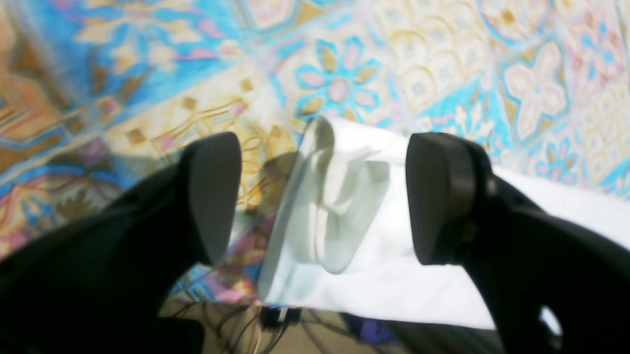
(1) Estimate the distance between the camera and point [483, 114]. In meters, please. Just the number.
Solution: 0.252
(2) Estimate the distance between the camera and point [310, 51]. In meters, please. Just the number.
Solution: 0.200
(3) Estimate the distance between the camera and point [325, 27]. In meters, please. Just the number.
Solution: 0.200
(4) Estimate the distance between the camera and point [245, 129]. In meters, please. Just the number.
Solution: 0.195
(5) Estimate the distance between the camera and point [36, 79]. In meters, please. Just the number.
Solution: 0.163
(6) Estimate the distance between the camera and point [595, 92]. In meters, please. Just the number.
Solution: 0.293
(7) Distance of point [100, 299] from the lens, in meters? Just the number.
Solution: 0.064
